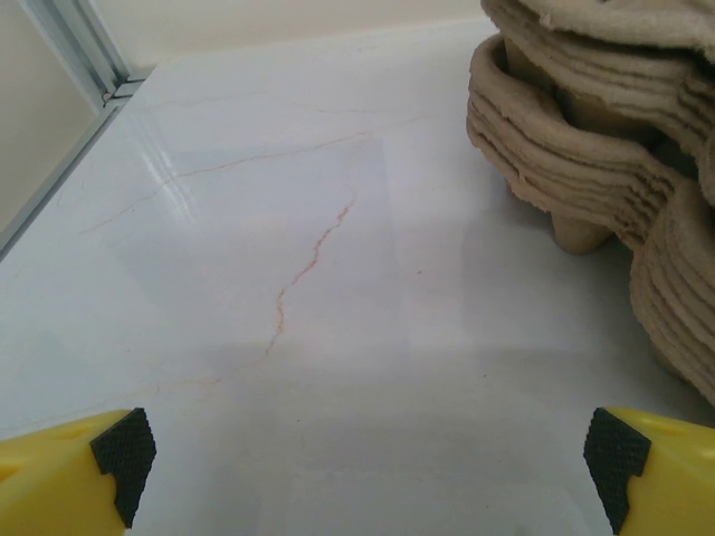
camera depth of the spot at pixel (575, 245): 18.8 cm
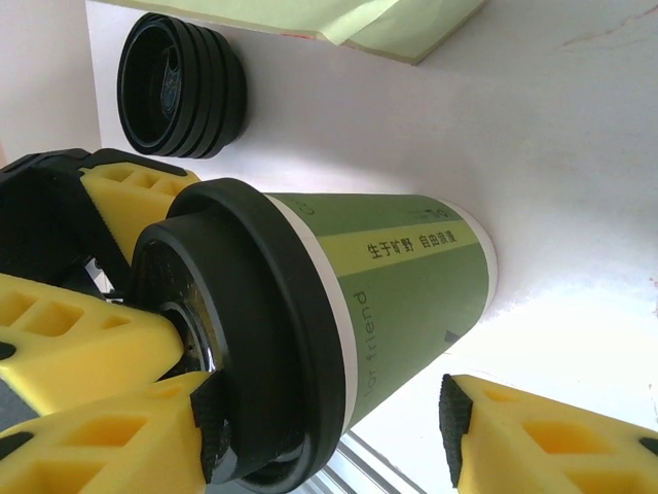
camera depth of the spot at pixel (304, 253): 9.5 cm
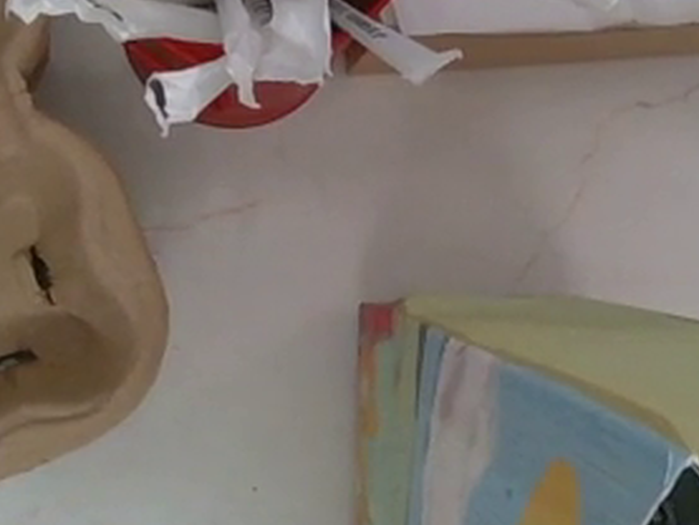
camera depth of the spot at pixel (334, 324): 41.8 cm
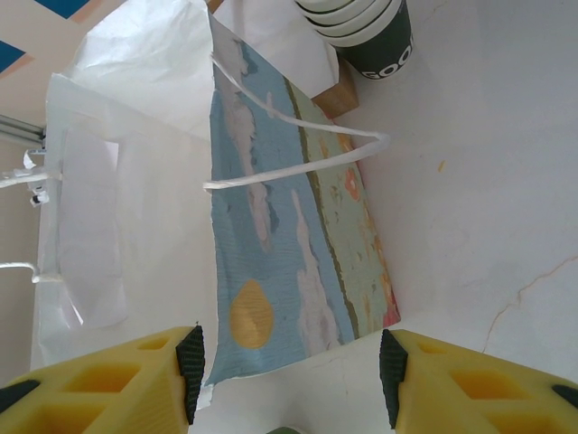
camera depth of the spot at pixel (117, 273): 24.0 cm
